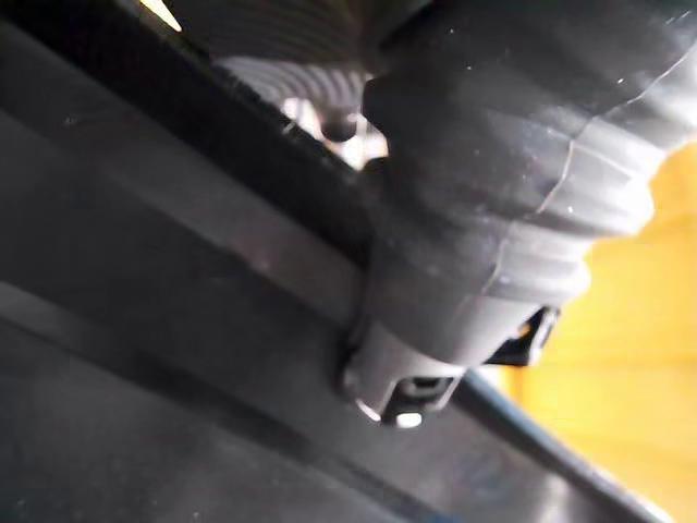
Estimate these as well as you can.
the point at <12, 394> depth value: 89 mm
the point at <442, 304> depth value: 68 mm
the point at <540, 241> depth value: 61 mm
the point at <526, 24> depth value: 50 mm
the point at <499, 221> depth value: 62 mm
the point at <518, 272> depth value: 62 mm
